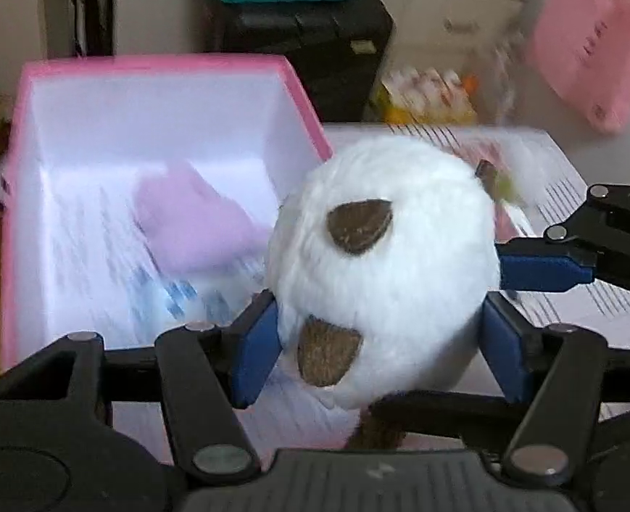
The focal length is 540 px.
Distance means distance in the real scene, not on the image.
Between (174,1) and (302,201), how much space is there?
105.4 cm

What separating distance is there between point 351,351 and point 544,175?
450 mm

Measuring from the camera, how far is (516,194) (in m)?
0.518

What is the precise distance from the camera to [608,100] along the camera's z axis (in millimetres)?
958

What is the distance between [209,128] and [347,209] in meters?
0.321

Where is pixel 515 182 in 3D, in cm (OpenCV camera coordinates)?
(19.7, -7.0, 50.5)

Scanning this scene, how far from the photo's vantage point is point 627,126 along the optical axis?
100.1 cm

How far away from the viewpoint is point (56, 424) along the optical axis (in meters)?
0.069

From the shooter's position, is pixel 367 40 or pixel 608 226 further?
pixel 367 40

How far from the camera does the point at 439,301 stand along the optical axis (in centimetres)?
13.4

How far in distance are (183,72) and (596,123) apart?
0.935 meters

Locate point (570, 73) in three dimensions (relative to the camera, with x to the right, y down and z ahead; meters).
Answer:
(0.566, -0.395, 1.057)

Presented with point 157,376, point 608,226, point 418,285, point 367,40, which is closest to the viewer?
point 157,376

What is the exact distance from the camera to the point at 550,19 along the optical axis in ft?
3.524

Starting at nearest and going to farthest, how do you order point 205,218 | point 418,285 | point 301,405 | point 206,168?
point 418,285
point 301,405
point 205,218
point 206,168

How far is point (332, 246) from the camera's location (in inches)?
5.50

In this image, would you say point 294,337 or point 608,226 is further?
point 608,226

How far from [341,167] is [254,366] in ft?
0.203

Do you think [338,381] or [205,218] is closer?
[338,381]

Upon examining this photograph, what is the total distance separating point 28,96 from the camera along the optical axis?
33.4cm

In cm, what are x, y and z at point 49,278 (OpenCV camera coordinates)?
(-19.4, 2.2, 36.3)

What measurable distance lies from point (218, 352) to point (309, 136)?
284 millimetres

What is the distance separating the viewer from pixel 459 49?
136.1 centimetres
